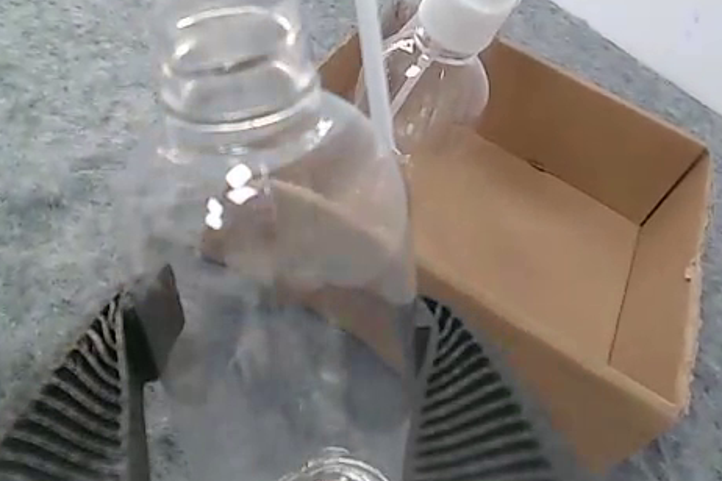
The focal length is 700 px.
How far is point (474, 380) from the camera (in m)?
0.100
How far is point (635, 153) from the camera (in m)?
0.324
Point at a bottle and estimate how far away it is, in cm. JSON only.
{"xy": [435, 72], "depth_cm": 21.3}
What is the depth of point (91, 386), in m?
0.099
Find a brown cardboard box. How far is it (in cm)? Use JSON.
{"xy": [560, 225], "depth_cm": 32.7}
